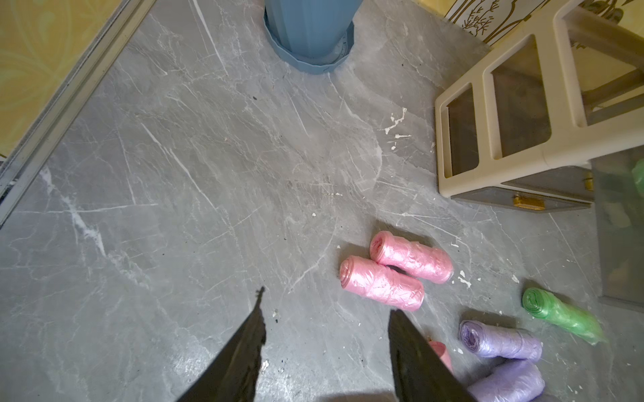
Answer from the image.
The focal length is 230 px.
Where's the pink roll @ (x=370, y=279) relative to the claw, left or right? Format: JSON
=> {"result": "right"}
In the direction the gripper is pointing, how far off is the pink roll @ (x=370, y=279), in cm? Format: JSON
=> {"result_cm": 12.4}
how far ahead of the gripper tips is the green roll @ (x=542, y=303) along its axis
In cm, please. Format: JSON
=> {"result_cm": 15.7}
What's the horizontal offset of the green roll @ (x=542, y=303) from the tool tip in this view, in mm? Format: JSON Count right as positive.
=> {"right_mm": 309}
